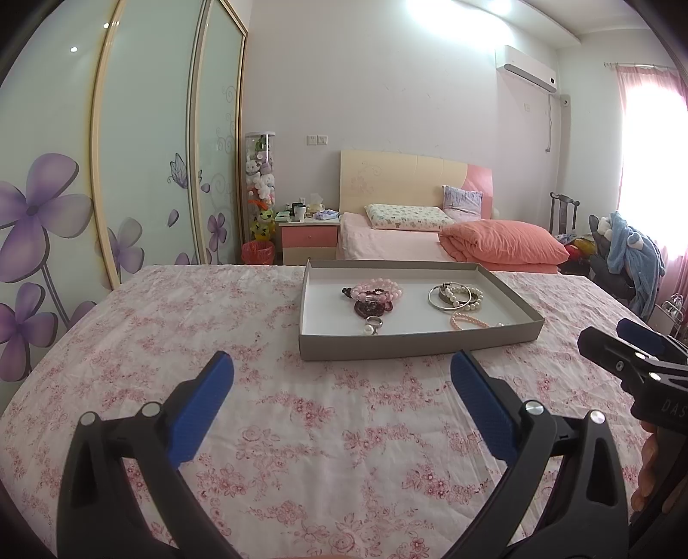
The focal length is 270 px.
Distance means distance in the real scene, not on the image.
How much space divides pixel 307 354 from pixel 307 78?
91.91 inches

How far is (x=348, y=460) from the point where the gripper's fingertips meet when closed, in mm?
108

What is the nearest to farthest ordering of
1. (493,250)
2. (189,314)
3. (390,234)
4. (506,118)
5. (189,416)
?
(189,416)
(189,314)
(493,250)
(390,234)
(506,118)

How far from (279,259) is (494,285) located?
1.936 m

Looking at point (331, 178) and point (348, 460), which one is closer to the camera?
point (348, 460)

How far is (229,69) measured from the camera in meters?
1.406

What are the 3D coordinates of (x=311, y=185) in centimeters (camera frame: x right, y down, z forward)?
(-27.0, -81.4, 215.3)

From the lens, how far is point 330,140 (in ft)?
6.573

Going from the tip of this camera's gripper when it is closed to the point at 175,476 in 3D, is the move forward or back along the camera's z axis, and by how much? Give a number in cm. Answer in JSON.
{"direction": "back", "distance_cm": 9.3}

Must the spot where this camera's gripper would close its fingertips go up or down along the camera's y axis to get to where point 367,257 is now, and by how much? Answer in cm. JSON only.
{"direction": "up", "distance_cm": 15.6}

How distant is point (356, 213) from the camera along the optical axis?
2191mm

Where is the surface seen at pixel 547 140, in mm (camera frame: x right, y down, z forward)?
(2329, -1591, 2004)

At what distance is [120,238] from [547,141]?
3.697 meters

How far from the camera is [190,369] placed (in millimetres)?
237

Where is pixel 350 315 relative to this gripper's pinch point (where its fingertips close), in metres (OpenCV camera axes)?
(0.010, 0.011, 0.218)

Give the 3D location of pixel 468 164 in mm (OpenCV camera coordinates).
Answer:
(1167, -1073, 2085)

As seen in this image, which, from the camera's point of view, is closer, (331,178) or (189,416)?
(189,416)

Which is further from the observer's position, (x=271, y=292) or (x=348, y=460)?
(x=271, y=292)

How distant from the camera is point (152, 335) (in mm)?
277

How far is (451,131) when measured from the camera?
6.544ft

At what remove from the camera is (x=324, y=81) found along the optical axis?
1.766 meters

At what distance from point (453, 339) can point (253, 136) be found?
215.7 cm

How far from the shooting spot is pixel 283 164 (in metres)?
2.053

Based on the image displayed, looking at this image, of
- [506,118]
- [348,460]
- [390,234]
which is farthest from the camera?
[506,118]

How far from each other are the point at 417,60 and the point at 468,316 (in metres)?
2.486

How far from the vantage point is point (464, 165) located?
2085 millimetres

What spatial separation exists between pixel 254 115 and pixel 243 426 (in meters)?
2.350
